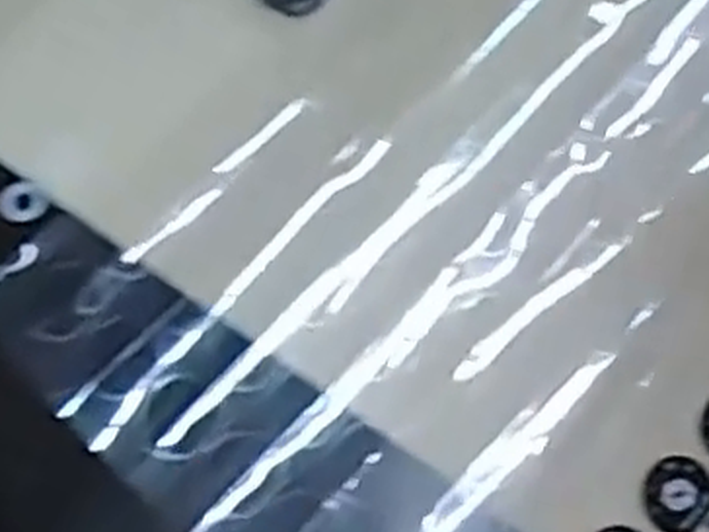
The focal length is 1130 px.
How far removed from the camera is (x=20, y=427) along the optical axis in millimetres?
377

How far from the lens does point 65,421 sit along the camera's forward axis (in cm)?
37.8

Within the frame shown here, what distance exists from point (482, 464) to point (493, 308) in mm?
52

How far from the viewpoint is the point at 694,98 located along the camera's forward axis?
0.370m

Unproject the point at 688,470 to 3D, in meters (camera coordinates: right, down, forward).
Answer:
(0.106, 0.065, 0.350)

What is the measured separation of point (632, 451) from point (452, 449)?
5.7 centimetres

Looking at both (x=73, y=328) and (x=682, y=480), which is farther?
(x=73, y=328)

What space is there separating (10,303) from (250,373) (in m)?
0.081

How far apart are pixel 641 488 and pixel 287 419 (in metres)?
0.115

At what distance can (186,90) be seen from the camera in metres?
0.418

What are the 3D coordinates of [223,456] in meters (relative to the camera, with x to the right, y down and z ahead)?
(-0.040, 0.060, 0.371)

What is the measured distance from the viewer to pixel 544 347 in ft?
1.213

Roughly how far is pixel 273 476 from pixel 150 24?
0.170 m

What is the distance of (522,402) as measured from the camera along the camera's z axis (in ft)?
1.196

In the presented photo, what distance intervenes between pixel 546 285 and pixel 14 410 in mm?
172

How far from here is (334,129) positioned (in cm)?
40.4

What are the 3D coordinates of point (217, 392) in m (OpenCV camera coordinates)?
(-0.042, 0.041, 0.379)

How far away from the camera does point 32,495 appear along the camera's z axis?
0.370 meters

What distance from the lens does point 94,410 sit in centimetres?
37.8
